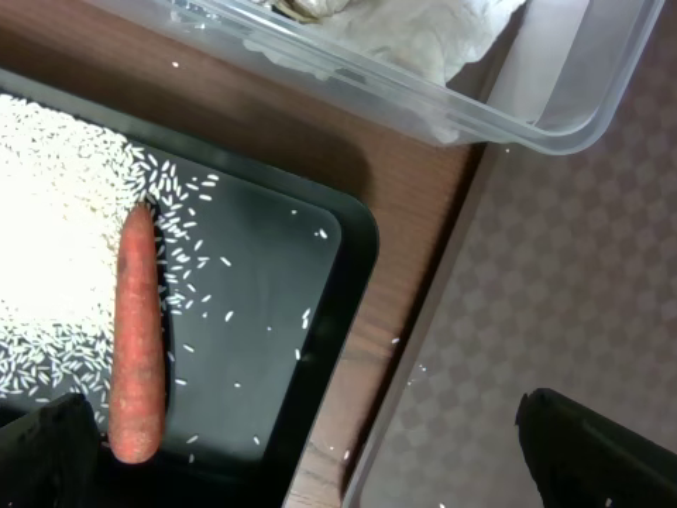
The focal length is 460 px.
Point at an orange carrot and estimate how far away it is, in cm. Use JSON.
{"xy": [138, 364], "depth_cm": 22.8}
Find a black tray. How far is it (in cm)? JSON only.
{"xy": [298, 273], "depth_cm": 25.5}
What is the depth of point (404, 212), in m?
0.26
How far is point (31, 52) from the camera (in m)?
0.23
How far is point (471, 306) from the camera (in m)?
0.27
